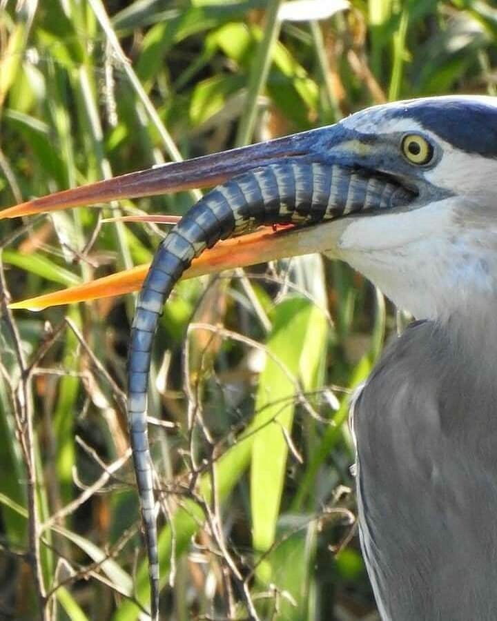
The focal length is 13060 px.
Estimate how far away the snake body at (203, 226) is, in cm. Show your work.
Edges: (415, 191), (153, 617)
Real size ≈ 19.6 cm
Size in the image = sqrt((415 - 153)^2 + (617 - 191)^2) = 500 px
Depth = focal length * real size / size in the image = 13060 * 19.6 / 500 = 512.0 cm
